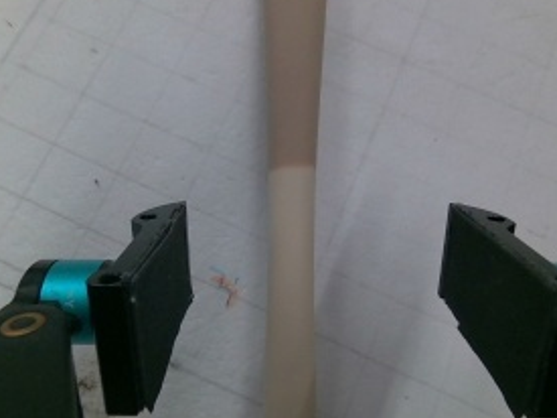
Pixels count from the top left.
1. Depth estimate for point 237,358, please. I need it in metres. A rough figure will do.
0.13 metres
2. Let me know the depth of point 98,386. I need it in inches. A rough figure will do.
5 inches
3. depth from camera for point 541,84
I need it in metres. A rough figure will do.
0.16 metres
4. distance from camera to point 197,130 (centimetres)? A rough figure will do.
15 centimetres
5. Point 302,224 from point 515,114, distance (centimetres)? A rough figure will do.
9 centimetres
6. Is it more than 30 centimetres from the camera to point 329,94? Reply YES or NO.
NO
